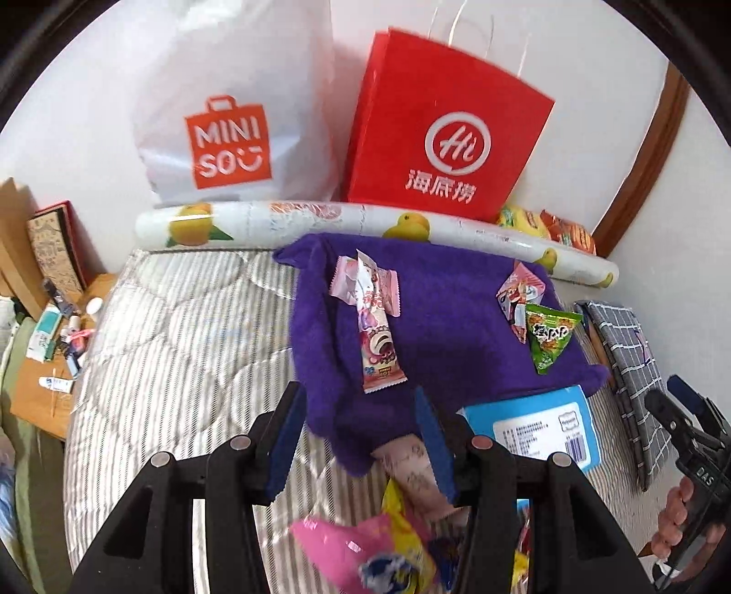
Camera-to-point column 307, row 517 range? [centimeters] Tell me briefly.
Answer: 16.4 centimeters.
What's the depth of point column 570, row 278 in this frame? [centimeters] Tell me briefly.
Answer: 41.4 centimeters, roughly.
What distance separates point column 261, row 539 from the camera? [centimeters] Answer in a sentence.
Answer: Its depth is about 14.5 centimeters.
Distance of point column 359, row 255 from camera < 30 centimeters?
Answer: Yes.
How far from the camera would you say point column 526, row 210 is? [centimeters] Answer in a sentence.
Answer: Point column 526, row 210 sits about 43.5 centimeters away.
